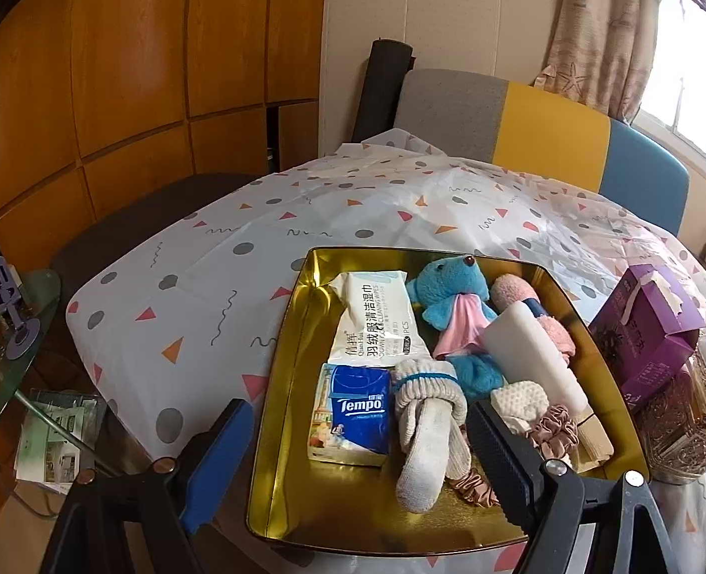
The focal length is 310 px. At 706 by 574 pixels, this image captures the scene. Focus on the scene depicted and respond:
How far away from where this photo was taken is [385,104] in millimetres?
1058

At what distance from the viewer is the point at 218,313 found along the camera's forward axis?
31.7 centimetres

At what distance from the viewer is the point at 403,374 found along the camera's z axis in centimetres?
21.8

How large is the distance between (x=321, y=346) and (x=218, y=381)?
0.102 m

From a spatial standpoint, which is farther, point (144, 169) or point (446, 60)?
point (446, 60)

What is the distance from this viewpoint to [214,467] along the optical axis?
0.071 meters

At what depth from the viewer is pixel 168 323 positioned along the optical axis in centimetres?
30.0

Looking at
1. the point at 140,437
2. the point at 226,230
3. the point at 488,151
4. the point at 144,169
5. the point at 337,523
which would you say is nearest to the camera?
the point at 337,523

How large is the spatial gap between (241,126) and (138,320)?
991mm

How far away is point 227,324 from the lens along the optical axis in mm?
303

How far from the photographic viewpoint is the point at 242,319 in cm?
31.0

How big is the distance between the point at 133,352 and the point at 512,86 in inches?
47.79

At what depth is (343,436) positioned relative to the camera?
7.15 inches

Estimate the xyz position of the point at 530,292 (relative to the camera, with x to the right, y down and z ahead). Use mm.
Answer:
(194, 2, 296)

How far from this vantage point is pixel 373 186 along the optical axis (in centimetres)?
58.2

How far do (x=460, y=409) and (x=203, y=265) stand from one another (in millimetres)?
367

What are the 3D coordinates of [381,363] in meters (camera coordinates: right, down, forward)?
(0.024, 0.063, 0.249)

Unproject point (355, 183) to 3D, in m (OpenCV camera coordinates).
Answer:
(0.006, -0.216, 0.616)

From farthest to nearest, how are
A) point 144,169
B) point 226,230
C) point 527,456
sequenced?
point 144,169
point 226,230
point 527,456

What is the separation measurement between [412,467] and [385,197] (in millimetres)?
478

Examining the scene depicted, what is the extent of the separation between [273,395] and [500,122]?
3.476 feet

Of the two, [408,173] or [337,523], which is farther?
[408,173]

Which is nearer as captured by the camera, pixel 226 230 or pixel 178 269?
pixel 178 269
